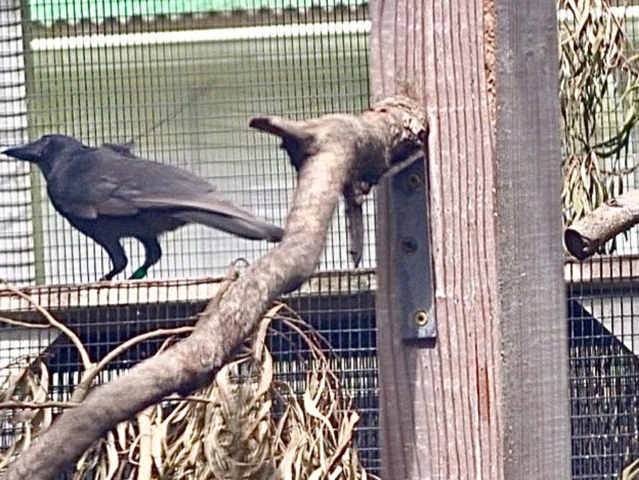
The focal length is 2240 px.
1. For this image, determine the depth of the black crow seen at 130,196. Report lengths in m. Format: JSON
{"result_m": 3.60}
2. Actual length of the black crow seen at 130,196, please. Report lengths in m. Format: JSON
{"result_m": 0.45}
